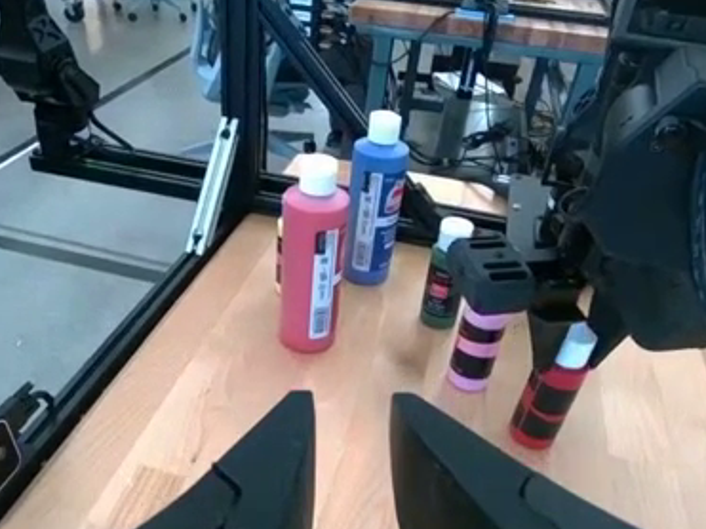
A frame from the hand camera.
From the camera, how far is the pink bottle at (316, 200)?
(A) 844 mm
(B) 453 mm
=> B
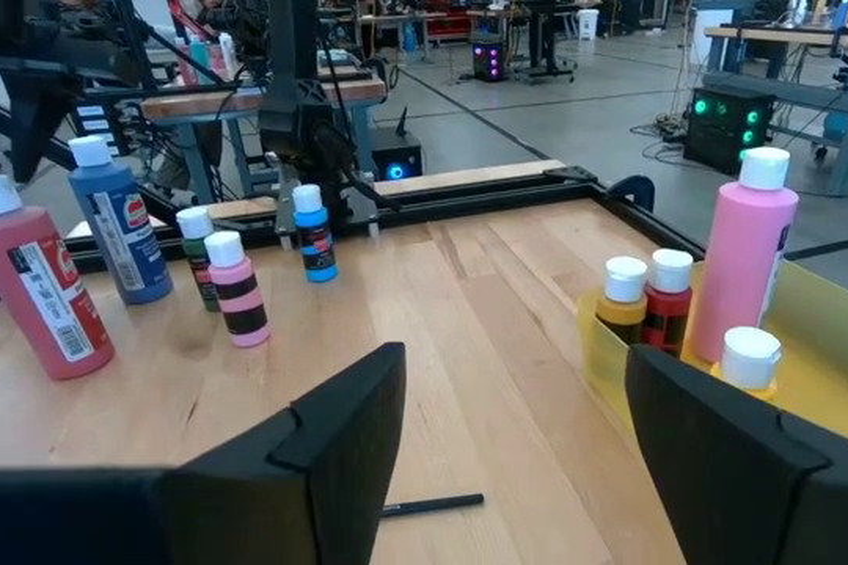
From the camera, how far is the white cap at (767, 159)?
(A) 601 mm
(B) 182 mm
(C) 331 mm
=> C
